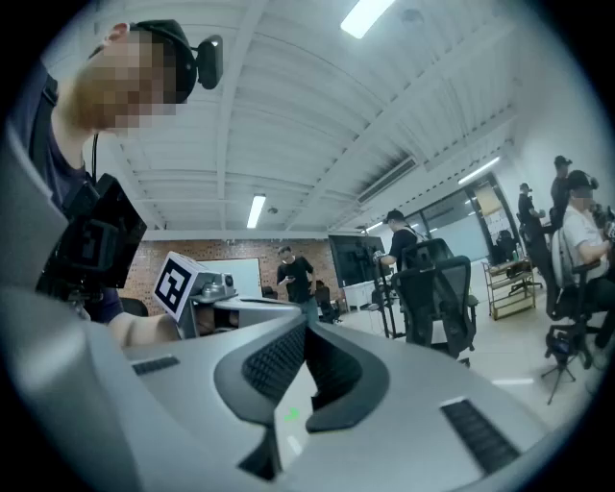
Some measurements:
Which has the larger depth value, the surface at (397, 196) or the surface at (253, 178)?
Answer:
the surface at (397, 196)
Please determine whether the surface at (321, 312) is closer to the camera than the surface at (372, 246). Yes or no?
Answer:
no
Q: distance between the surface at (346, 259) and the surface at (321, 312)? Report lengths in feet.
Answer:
4.3 feet
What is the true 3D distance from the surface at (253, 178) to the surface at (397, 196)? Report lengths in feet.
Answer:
12.2 feet
